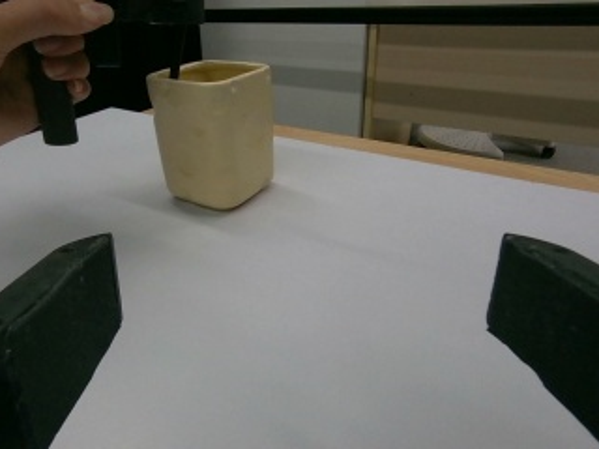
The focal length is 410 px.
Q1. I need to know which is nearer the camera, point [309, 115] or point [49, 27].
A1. Point [49, 27]

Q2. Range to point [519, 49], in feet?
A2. 4.1 feet

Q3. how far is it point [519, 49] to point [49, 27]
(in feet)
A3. 4.4 feet

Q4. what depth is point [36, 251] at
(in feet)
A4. 1.0 feet

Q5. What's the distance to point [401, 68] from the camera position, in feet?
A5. 4.7 feet

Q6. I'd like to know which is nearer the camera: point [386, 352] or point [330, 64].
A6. Point [386, 352]

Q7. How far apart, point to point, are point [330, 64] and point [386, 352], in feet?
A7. 4.8 feet

